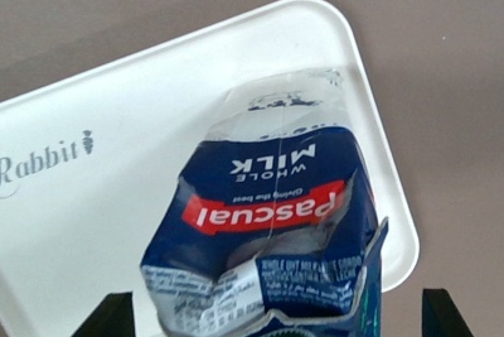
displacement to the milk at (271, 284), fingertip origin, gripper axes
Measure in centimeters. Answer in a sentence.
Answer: From the current fingertip position, the milk at (271, 284) is reached by moving 0.0 cm to the left, 1.8 cm up and 2.8 cm back.
